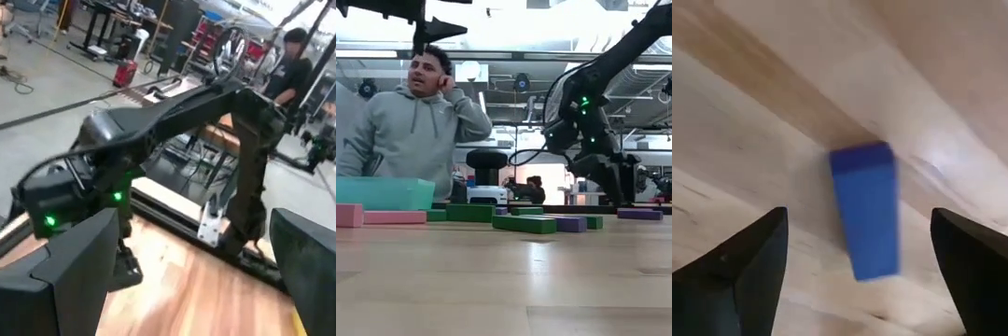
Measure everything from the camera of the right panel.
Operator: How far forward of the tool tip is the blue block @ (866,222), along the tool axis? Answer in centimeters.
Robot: 2.4 cm
